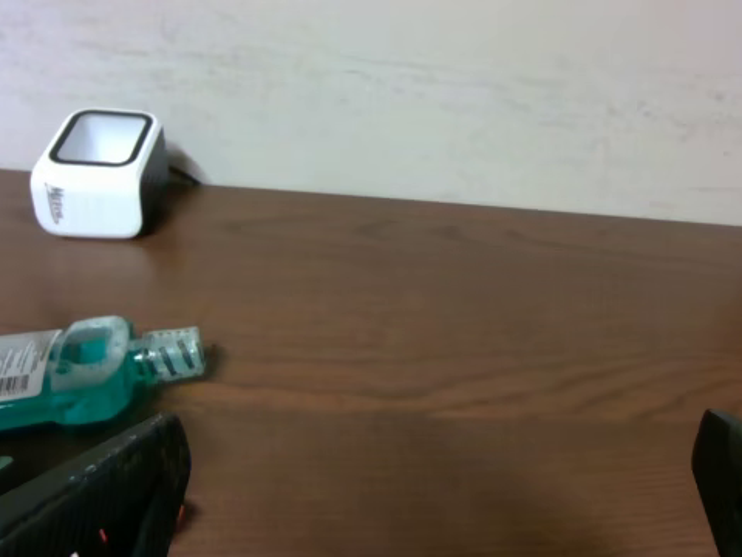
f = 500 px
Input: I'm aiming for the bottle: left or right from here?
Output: Left.
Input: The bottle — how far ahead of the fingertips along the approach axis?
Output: 0.143 m.
